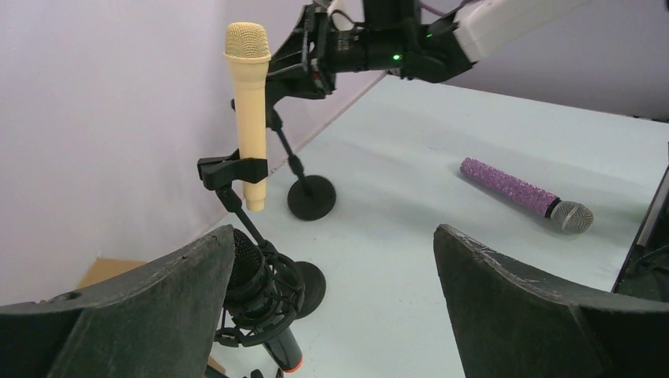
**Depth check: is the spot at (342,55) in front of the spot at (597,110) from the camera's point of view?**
yes

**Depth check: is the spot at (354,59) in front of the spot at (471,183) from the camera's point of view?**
yes

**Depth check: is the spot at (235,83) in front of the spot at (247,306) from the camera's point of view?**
no

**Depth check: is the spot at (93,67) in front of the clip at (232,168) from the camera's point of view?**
no

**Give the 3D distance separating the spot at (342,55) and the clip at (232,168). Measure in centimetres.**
21.5cm

